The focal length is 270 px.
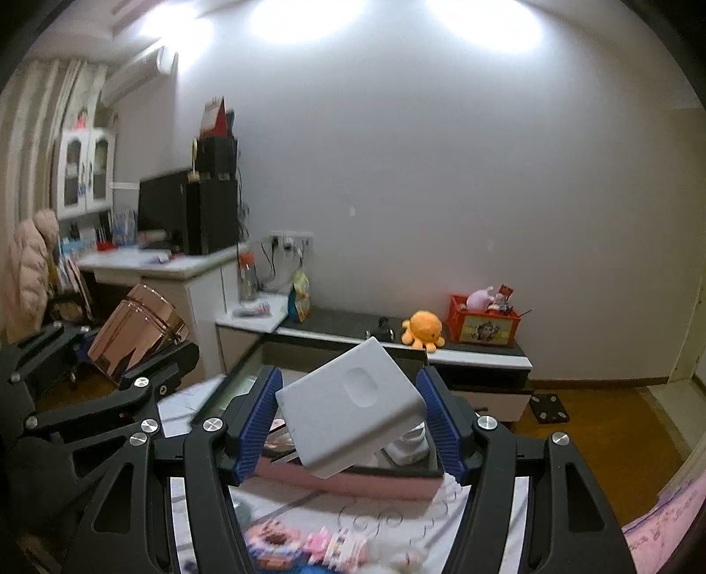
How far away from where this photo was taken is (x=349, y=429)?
0.09 metres

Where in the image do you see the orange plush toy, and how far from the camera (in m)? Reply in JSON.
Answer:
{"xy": [422, 329], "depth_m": 1.087}

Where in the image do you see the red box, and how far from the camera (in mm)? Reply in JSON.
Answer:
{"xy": [483, 325], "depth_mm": 1111}

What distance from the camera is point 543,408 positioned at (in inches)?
46.73

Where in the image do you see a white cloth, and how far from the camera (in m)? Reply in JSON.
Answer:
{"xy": [397, 517], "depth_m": 0.210}

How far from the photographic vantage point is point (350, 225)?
4.191 ft

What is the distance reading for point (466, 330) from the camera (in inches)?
44.73

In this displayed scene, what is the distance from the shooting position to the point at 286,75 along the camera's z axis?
1030 millimetres

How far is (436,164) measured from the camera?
3.602 ft

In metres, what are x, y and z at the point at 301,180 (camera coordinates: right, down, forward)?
(-0.227, -0.602, 1.236)

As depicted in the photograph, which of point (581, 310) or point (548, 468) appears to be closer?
point (548, 468)

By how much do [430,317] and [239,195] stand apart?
114.8cm

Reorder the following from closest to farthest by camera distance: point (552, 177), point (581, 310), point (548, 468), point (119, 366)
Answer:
point (548, 468)
point (119, 366)
point (552, 177)
point (581, 310)

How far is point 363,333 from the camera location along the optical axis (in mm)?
1210

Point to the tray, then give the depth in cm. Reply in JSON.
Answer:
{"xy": [349, 484], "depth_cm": 22.8}

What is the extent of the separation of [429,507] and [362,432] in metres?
0.23

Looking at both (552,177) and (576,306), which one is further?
(576,306)

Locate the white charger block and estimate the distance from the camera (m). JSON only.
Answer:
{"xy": [351, 409], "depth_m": 0.090}

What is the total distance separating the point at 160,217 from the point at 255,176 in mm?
625

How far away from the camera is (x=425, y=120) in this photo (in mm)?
1026

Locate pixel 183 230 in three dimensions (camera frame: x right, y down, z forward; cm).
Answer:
(-76.0, -33.9, 107.3)

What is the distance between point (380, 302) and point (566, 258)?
3.546 ft

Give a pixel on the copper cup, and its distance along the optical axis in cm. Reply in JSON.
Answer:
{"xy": [137, 334], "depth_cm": 10.8}
